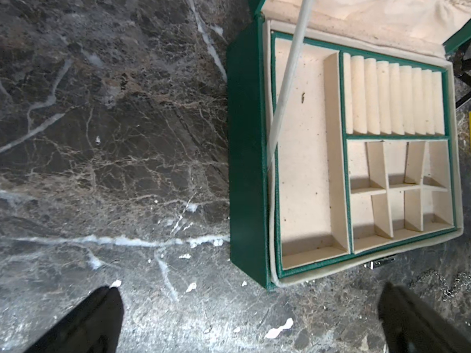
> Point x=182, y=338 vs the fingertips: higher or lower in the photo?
Lower
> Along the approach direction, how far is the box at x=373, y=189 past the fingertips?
13.0 cm
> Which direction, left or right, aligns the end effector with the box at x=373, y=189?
Right
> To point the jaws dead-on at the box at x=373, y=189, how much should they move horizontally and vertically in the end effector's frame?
10.5 cm to the right; 5.2 cm down
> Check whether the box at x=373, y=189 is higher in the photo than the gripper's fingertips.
Yes
